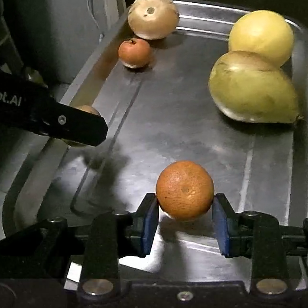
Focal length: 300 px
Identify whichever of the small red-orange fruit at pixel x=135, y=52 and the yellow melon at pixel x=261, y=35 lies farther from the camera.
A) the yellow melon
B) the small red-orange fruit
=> B) the small red-orange fruit
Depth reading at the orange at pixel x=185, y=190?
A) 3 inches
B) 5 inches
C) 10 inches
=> B) 5 inches
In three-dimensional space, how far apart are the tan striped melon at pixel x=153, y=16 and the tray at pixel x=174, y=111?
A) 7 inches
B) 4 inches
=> B) 4 inches
